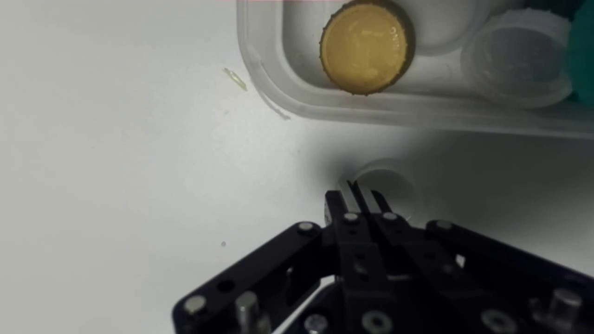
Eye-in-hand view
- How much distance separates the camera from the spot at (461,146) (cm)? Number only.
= 15.5
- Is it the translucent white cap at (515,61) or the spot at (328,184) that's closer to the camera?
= translucent white cap at (515,61)
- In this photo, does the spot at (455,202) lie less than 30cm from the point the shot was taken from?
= yep
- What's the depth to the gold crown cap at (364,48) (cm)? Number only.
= 13.1
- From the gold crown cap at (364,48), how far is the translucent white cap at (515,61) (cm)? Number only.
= 6.0
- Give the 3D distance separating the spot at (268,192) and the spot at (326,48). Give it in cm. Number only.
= 8.3
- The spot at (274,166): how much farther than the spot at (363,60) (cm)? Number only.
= 4.0
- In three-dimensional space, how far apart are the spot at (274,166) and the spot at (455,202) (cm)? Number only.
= 9.6
